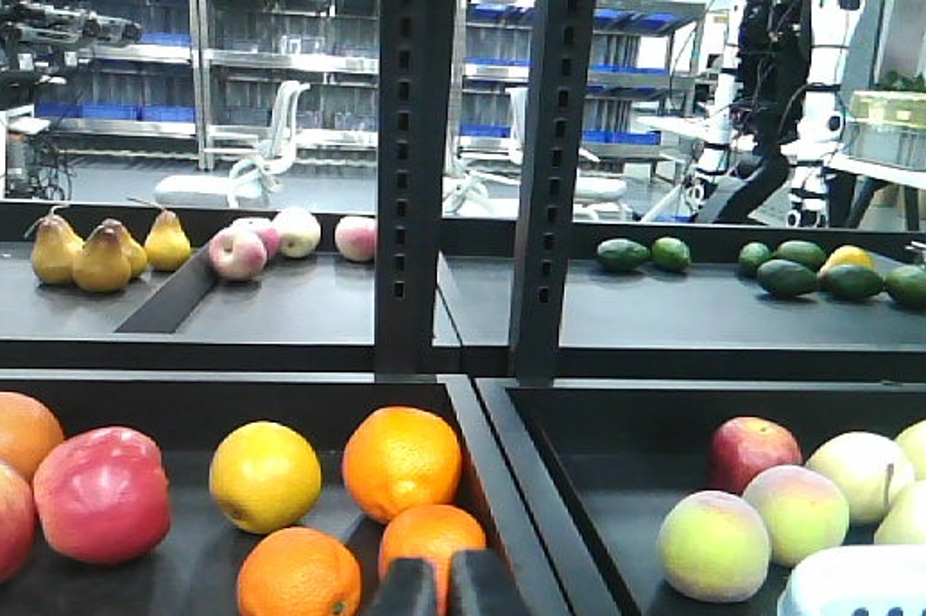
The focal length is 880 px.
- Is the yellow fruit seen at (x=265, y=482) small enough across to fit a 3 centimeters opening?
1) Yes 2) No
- 2) No
